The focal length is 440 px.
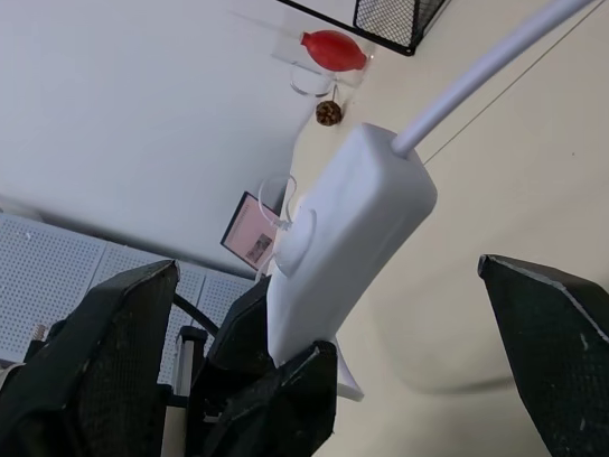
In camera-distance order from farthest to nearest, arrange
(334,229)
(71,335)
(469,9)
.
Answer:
(469,9)
(334,229)
(71,335)

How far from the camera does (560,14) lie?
0.071m

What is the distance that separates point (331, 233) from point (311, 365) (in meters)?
0.030

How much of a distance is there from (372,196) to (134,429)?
2.23 inches

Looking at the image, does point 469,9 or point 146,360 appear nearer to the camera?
point 146,360

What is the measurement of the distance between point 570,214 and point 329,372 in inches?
5.99

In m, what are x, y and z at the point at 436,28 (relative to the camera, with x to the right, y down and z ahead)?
(0.124, -0.189, 0.423)

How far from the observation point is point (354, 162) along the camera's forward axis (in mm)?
85

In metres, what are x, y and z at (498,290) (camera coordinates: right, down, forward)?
(0.040, 0.013, 0.093)

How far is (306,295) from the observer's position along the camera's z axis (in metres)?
0.089

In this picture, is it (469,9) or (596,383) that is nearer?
(596,383)

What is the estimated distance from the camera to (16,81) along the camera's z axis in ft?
2.675

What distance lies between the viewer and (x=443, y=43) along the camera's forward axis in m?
0.392

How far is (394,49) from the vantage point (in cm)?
47.5

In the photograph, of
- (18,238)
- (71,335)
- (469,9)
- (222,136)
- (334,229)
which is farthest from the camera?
(18,238)

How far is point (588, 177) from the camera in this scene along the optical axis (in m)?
0.191

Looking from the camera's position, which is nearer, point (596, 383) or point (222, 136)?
point (596, 383)

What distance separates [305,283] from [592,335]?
48 millimetres

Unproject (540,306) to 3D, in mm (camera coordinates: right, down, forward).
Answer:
(42, 14, 80)

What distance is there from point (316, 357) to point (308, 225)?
2.7 centimetres

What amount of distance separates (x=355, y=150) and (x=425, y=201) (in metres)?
0.017

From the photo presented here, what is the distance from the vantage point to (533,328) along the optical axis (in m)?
0.082

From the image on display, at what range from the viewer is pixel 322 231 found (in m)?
0.086
